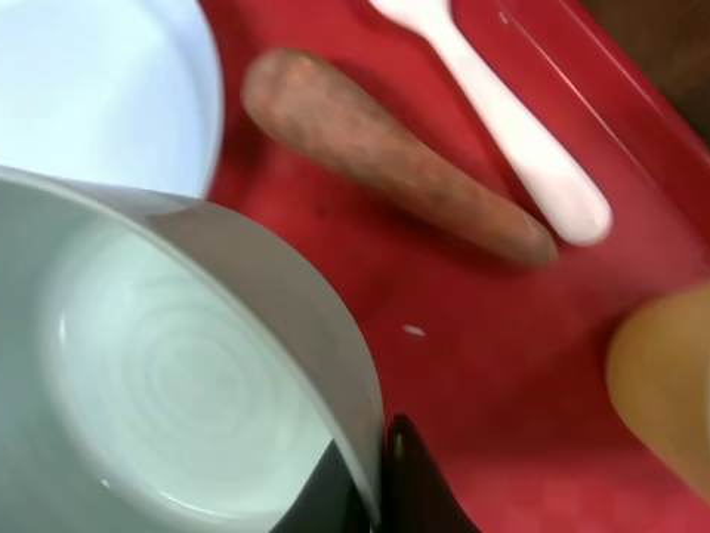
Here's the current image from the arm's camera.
**From where this photo was taken, how far away is the spot at [40, 369]?**
126 millimeters.

**Relative to the camera, is the spot at [605, 119] farther off than the spot at [28, 326]? (yes/no)**
Yes.

**Which is more close to camera, the spot at [188, 490] or the spot at [389, 162]?**
The spot at [188, 490].

**How much distance lies between the spot at [28, 326] and the spot at [40, 369], point to point?**
12 millimeters.

